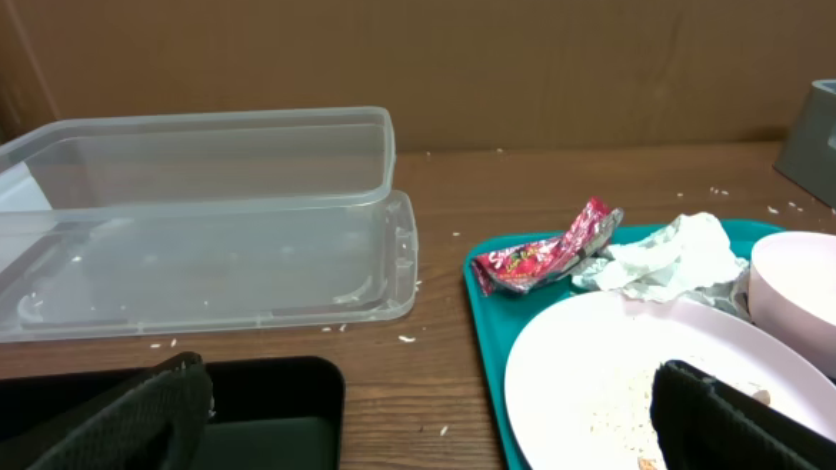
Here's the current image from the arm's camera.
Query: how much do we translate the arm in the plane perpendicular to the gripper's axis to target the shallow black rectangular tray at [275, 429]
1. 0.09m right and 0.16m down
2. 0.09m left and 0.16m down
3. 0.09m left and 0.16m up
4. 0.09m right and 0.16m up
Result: 2.
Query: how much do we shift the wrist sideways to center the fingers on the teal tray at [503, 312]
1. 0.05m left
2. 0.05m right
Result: 2.
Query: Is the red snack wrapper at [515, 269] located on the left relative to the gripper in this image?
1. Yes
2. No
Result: 2.
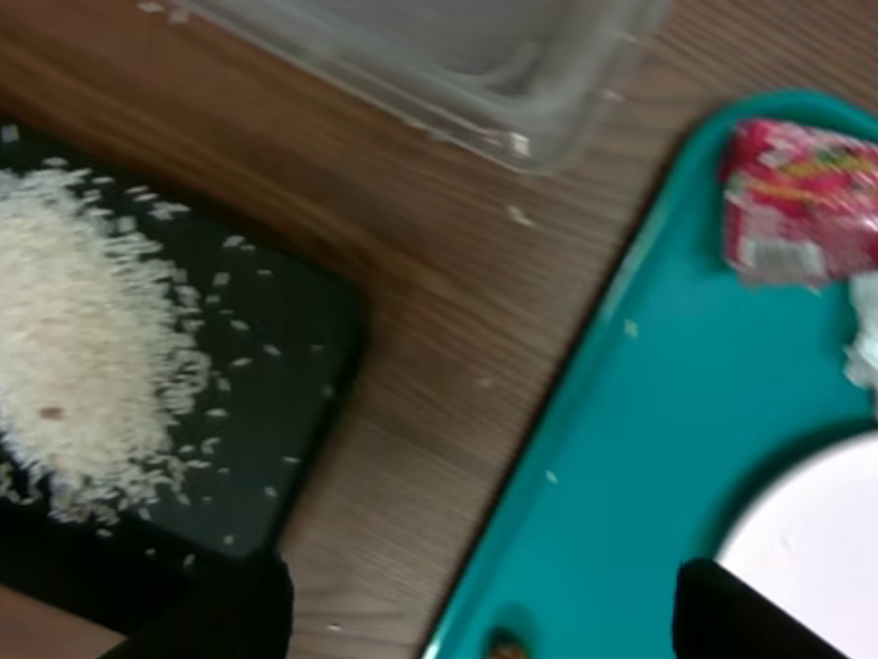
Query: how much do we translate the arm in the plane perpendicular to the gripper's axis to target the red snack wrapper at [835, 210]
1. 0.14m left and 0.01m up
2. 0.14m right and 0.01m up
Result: 2.
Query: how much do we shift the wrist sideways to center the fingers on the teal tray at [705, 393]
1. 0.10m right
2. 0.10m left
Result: 1.
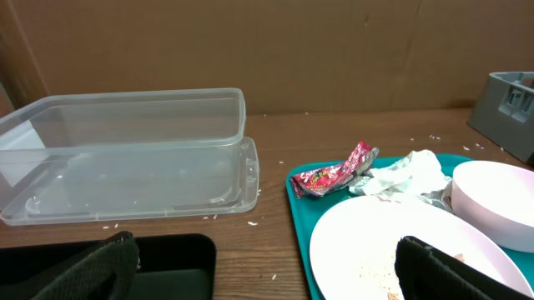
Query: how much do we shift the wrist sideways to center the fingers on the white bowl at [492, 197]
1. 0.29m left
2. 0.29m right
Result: 2.
